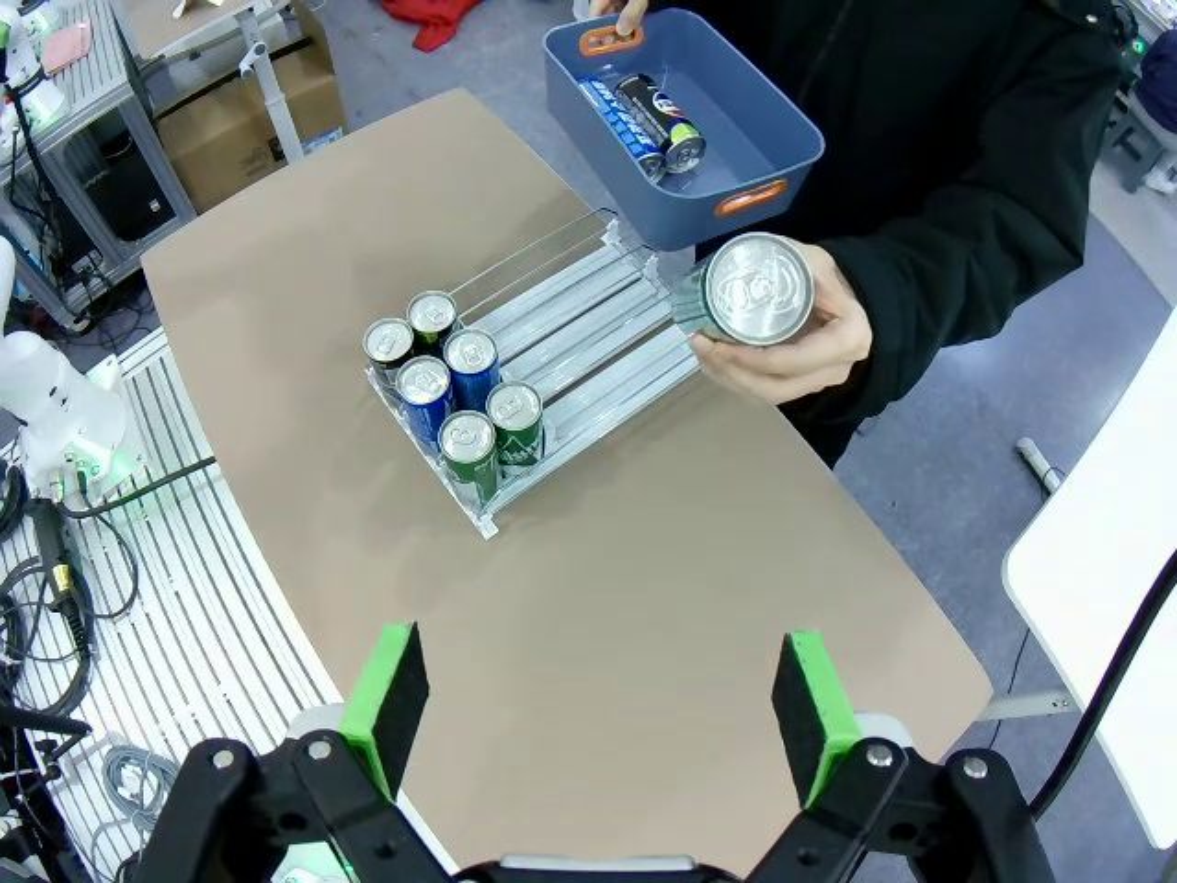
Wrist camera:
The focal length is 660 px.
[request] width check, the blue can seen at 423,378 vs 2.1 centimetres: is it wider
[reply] yep
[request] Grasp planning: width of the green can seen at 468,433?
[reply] 5 centimetres
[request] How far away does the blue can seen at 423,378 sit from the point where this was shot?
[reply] 61 centimetres
